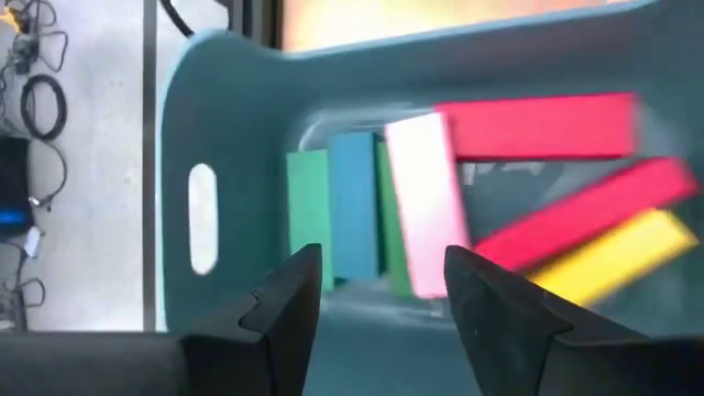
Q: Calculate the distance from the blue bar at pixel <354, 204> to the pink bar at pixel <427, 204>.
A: roughly 4.0cm
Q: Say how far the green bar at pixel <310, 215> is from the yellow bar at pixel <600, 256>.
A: I'd say 12.4cm.
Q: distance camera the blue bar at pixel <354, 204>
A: Roughly 17.0cm from the viewpoint.
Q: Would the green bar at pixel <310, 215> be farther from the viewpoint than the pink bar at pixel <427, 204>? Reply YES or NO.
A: YES
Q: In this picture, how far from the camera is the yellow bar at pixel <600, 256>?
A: Approximately 12.5cm.
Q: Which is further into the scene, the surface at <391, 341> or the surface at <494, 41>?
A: The surface at <391, 341>, it's more distant.
